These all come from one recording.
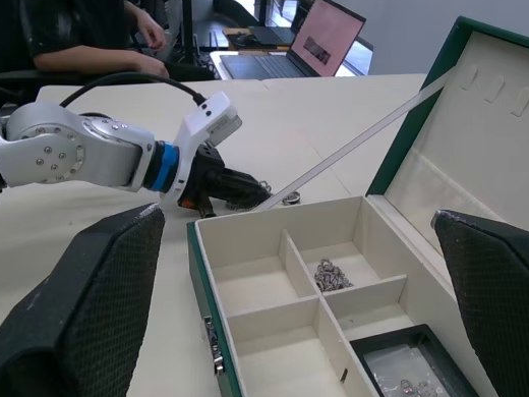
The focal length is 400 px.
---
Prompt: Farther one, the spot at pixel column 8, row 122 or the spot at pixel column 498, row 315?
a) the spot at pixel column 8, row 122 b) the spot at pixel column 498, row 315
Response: a) the spot at pixel column 8, row 122

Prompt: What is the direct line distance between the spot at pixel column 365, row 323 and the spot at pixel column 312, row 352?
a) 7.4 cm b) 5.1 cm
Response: b) 5.1 cm

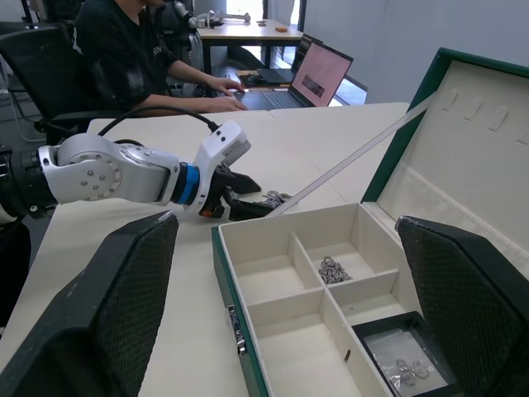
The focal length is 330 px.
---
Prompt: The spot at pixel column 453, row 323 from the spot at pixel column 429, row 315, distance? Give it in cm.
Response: 1.1 cm

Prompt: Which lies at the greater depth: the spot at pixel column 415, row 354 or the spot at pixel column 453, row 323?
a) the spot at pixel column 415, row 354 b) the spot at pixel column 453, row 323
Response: a) the spot at pixel column 415, row 354

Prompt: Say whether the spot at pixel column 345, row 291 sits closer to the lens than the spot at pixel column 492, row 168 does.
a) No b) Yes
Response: a) No

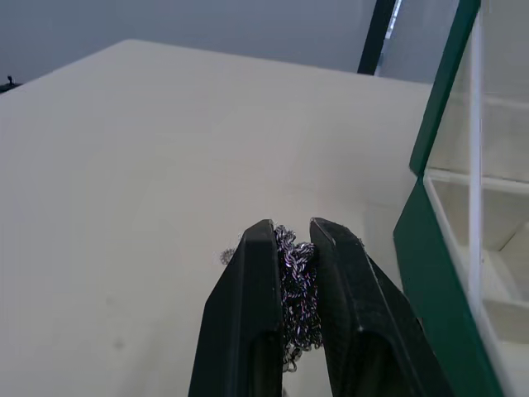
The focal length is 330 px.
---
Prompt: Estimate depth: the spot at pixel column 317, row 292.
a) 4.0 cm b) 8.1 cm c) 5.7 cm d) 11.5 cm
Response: b) 8.1 cm

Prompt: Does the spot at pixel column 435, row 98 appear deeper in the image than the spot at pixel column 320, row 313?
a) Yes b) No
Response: a) Yes

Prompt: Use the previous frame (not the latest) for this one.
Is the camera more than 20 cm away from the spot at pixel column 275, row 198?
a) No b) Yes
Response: b) Yes

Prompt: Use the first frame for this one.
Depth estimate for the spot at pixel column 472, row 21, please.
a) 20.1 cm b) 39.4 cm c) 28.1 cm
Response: c) 28.1 cm

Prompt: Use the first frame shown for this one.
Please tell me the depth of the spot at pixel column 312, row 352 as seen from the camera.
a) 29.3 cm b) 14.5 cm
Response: a) 29.3 cm

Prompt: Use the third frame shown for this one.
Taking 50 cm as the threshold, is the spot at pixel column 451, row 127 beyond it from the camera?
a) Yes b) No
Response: b) No

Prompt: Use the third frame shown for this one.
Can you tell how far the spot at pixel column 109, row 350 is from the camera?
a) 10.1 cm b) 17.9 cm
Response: b) 17.9 cm

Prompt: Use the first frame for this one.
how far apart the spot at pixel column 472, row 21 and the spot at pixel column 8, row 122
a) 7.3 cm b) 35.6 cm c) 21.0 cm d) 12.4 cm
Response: b) 35.6 cm

